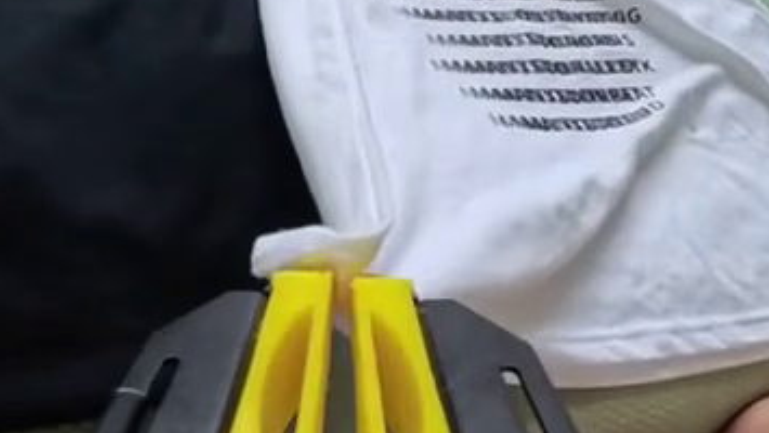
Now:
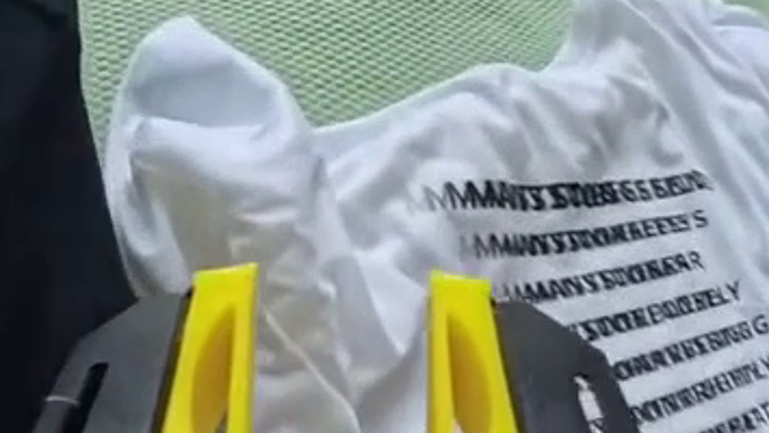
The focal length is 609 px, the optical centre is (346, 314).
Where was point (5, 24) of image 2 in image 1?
out of view
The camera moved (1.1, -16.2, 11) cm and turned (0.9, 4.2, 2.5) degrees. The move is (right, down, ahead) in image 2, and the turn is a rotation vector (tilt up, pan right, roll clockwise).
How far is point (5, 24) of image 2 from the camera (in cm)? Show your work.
Same point in image 1: out of view, so can't triangulate
Depth: about 20.6 cm
